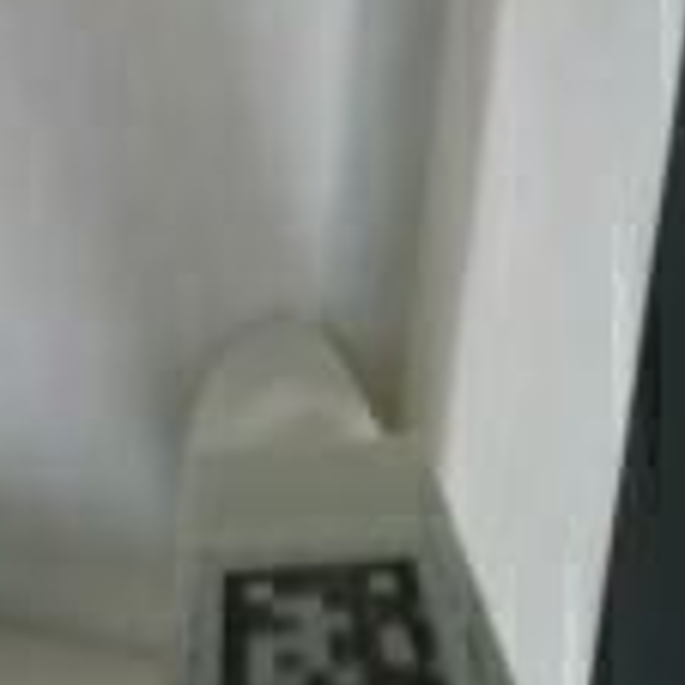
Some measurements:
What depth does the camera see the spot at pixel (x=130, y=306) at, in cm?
~15.1 cm.
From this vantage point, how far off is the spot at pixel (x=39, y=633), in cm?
~15.3 cm.
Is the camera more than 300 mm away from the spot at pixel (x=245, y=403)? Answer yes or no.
No.
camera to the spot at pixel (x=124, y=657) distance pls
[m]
~0.154 m.
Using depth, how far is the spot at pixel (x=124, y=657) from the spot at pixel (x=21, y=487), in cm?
~2.3 cm.
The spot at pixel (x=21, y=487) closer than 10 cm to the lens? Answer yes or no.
No.
